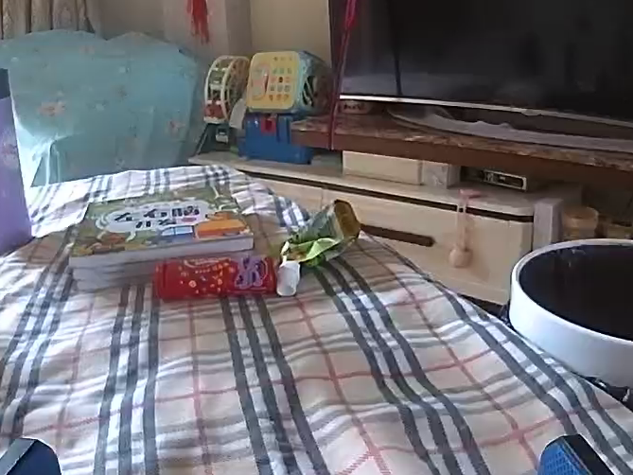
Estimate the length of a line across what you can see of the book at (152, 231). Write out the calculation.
Physical size ≈ 16.2 cm
Endpoints: (71, 247), (242, 215)
Size in the image = √((242 − 71)² + (247 − 215)²) = 174 px
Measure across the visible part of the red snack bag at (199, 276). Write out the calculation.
Physical size ≈ 9.2 cm
Endpoints: (155, 279), (275, 273)
Size in the image = √((275 − 155)² + (279 − 273)²) = 120 px
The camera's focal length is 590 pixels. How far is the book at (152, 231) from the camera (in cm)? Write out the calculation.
Depth = focal length × physical size / size in the image = 590 × 16.2 / 174 = 54.9 cm
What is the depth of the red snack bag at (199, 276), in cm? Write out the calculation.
Depth = focal length × physical size / size in the image = 590 × 9.2 / 120 = 45.2 cm
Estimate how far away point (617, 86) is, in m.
1.165
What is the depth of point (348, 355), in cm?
34.7
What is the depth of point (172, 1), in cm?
211.8
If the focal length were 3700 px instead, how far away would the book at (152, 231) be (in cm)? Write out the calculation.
Depth = focal length × physical size / size in the image = 3700 × 16.2 / 174 = 344.5 cm
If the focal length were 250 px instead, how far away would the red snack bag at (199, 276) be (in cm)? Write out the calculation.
Depth = focal length × physical size / size in the image = 250 × 9.2 / 120 = 19.2 cm
